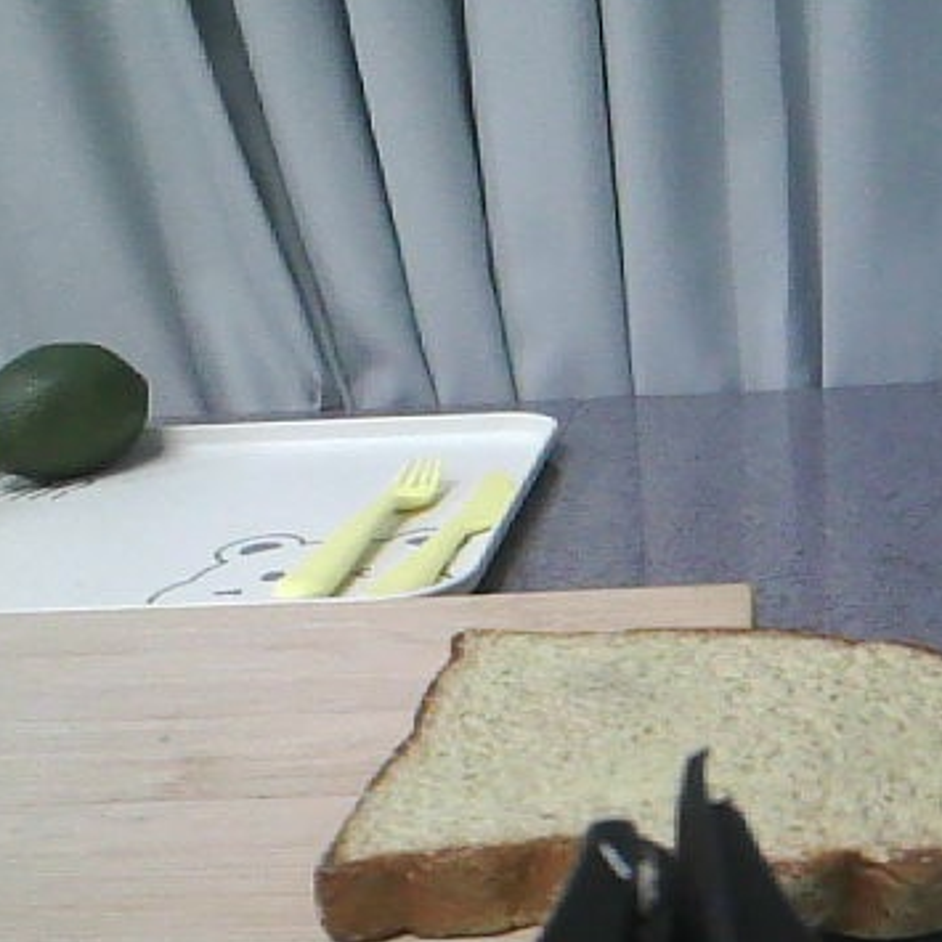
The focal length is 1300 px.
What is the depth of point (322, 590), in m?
0.48
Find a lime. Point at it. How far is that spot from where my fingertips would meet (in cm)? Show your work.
Where the fingertips would meet: at (677, 914), depth: about 11.7 cm
Lime: at (65, 407), depth: about 64.6 cm
Forward = object depth - fingertip depth = 64.6 - 11.7 = 52.9 cm
Right of the fingertips: about -28.8 cm
Down from the fingertips: about -10.5 cm
Straight-line distance = sqrt(forward^2 + right^2 + down^2) = sqrt(52.9^2 + (-28.8)^2 + (-10.5)^2) = 61.1 cm
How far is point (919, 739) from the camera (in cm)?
29.5
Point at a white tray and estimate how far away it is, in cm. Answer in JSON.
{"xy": [213, 508], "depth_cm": 60.7}
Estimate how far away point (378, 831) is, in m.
0.27
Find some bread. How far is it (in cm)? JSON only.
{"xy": [869, 765], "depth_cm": 28.3}
